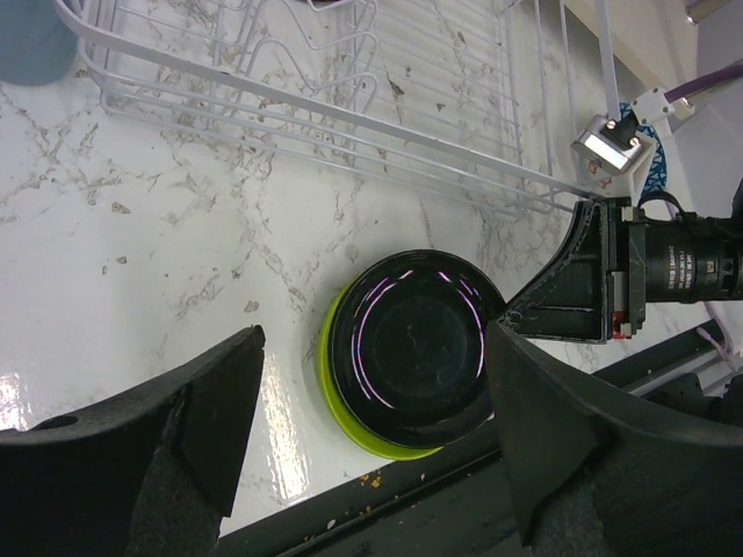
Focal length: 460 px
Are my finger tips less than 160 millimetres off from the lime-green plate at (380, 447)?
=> Nope
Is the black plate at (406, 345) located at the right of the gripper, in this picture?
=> Yep
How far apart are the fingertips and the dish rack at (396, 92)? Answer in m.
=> Approx. 0.335 metres
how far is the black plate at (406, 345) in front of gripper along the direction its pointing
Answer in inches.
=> Approx. 4.1 inches
